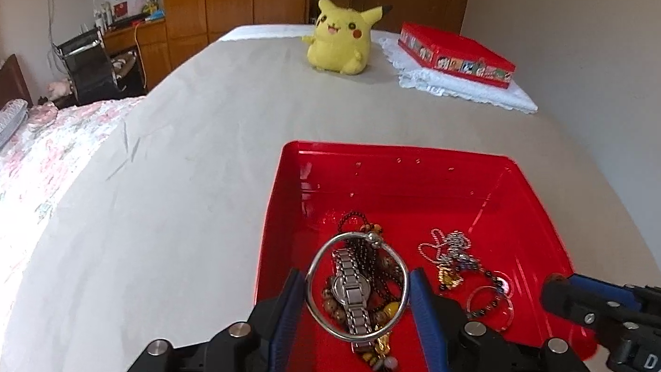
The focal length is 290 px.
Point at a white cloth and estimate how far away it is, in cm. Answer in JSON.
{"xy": [436, 83], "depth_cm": 54.1}
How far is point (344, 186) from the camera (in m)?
0.31
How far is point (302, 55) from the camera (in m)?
0.63
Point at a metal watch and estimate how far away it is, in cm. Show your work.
Location: (350, 290)
Endpoints: (335, 298), (369, 284)
Apparent size = sqrt((369 - 335)^2 + (298 - 284)^2) = 37 px
True size ≈ 3.0 cm
Distance from the camera = focal length * true size / apparent size = 290 * 3.0 / 37 = 23.5 cm
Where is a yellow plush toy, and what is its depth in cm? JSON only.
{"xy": [339, 44], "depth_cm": 49.4}
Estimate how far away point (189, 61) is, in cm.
59.0
